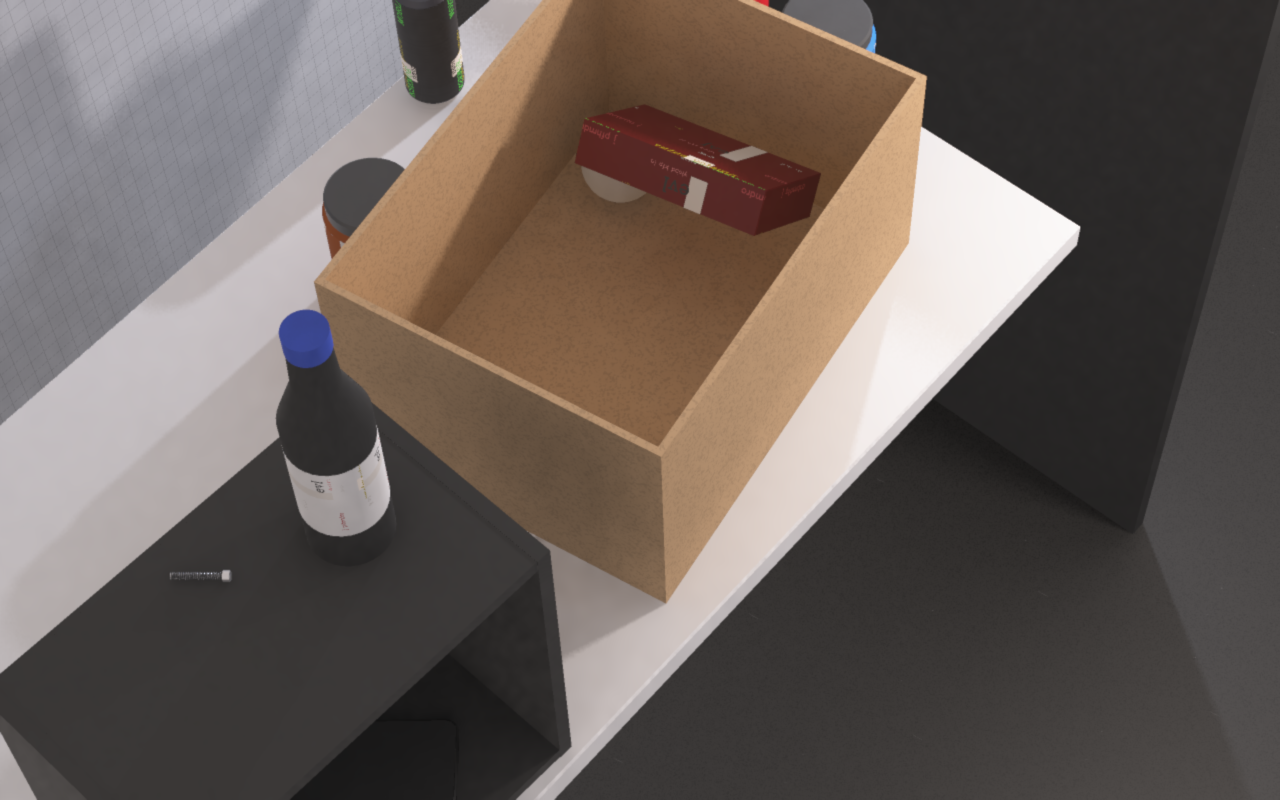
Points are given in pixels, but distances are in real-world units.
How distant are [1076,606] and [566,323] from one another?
1057 mm

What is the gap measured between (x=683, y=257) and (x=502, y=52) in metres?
0.262

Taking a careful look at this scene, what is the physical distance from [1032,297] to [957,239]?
2.203 feet

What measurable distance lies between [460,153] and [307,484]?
0.494 m

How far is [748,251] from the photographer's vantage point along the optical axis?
2.194 metres

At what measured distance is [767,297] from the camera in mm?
1905

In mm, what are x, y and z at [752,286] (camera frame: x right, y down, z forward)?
(94, -95, 2175)

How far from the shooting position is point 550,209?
7.294 ft

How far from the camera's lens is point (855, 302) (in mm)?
2127

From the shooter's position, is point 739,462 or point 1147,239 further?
point 1147,239

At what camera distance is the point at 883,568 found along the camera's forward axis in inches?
119.39

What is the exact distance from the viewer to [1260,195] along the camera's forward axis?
10.858ft

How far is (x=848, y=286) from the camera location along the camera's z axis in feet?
6.838

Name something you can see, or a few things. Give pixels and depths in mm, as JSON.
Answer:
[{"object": "box", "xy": [697, 169], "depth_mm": 2041}]

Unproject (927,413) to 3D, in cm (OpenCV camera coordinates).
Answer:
(34.8, 1.6, 314.6)

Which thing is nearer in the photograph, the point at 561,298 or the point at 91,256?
the point at 561,298

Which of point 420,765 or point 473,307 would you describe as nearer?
point 420,765

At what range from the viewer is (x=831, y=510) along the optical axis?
3076 mm
